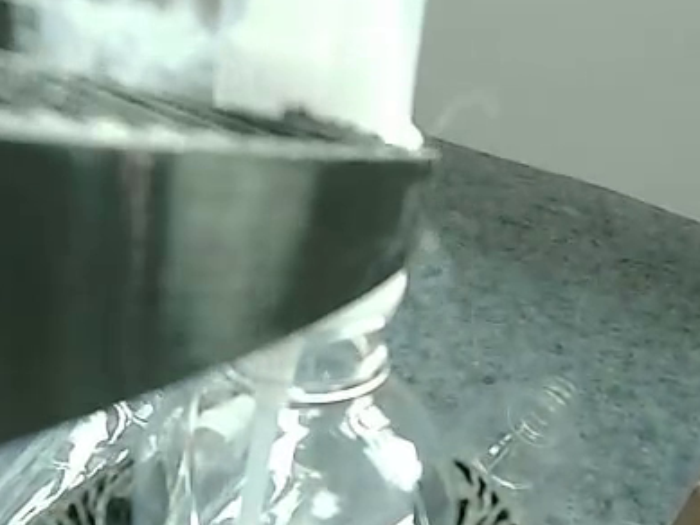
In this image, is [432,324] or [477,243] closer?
[432,324]

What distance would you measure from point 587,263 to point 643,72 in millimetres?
105

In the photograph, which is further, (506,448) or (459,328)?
(459,328)

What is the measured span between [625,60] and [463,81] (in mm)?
84

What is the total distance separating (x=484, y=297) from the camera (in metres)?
0.36

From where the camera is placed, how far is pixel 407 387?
0.30m

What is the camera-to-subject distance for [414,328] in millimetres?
333

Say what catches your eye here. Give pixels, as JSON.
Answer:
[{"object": "clear bottle", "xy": [324, 423]}]

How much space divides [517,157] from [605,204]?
0.185 feet

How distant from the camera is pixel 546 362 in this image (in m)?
0.33

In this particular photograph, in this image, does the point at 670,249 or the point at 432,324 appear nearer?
the point at 432,324

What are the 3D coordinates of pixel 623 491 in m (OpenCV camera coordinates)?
(0.092, 0.078, 0.278)

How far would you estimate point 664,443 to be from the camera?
30.0 centimetres

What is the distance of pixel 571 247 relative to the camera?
1.324 feet

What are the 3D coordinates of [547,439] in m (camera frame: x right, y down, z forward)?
(0.071, 0.063, 0.293)

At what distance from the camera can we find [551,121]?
0.45 metres

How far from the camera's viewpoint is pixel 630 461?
11.43 inches
